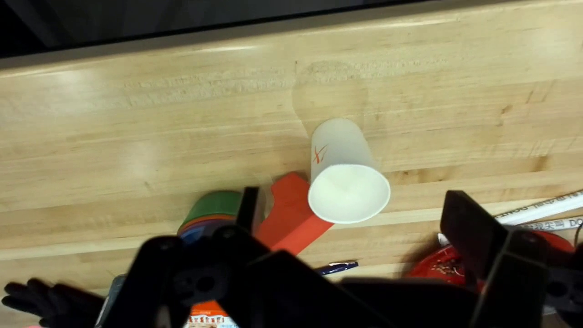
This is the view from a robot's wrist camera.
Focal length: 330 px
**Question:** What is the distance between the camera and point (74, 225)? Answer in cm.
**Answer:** 45.7cm.

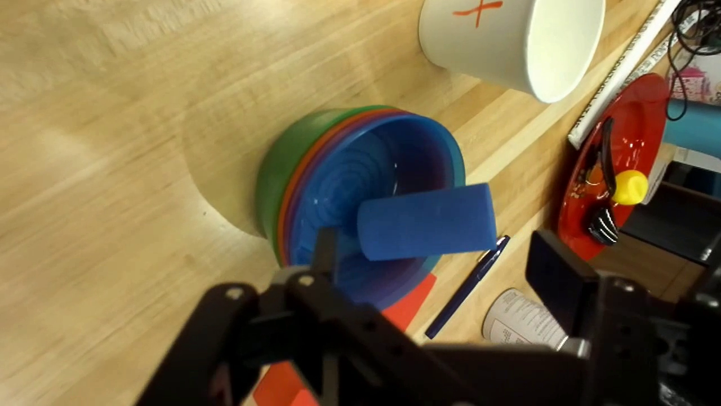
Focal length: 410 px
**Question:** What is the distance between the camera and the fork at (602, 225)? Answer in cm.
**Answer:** 57.8cm.

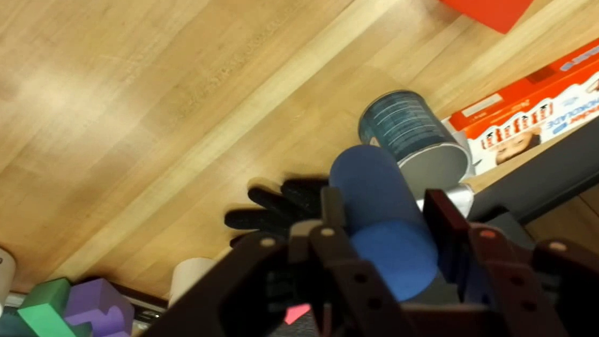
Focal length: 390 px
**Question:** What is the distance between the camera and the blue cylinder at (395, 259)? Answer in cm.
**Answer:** 13.6cm.

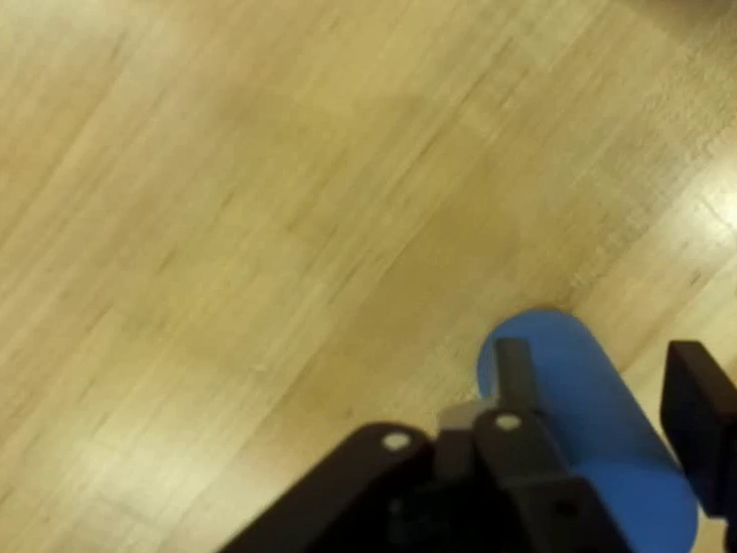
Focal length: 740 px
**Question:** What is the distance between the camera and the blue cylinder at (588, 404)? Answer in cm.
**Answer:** 15.4cm.

